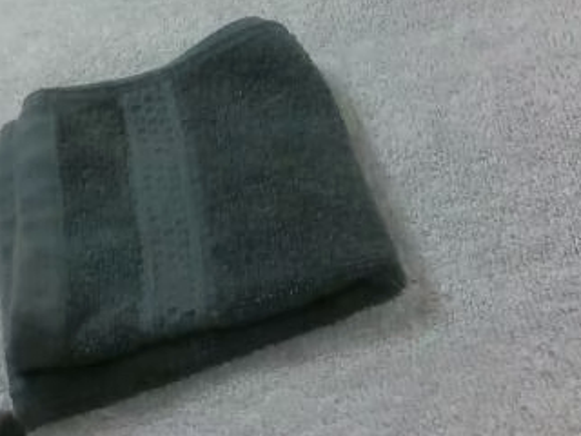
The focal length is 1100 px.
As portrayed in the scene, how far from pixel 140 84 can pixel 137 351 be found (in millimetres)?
108

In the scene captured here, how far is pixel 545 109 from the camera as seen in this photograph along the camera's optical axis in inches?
14.69

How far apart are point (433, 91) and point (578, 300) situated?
105mm

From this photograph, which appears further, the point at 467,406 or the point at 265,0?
the point at 265,0

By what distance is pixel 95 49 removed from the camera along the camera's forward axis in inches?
18.58

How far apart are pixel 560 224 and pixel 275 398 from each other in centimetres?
10.3

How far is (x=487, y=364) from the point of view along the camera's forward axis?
1.047ft

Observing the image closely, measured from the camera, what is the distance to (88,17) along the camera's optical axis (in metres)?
0.488

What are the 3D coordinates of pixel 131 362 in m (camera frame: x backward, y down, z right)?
(-0.346, 0.045, -0.050)

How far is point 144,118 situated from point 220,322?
3.60 inches

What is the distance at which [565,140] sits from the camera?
14.24 inches

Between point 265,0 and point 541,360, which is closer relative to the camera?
point 541,360

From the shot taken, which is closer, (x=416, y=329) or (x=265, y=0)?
(x=416, y=329)

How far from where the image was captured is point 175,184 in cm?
36.2

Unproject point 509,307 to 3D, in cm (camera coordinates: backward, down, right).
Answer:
(-32.8, 2.7, 6.5)

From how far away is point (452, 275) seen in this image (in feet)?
1.122

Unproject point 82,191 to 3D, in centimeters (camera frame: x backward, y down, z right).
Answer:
(-37.2, -0.9, -7.0)

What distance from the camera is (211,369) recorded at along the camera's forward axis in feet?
1.139

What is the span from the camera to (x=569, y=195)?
1.141 feet

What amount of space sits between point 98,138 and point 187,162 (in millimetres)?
39

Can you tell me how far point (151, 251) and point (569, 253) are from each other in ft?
0.423
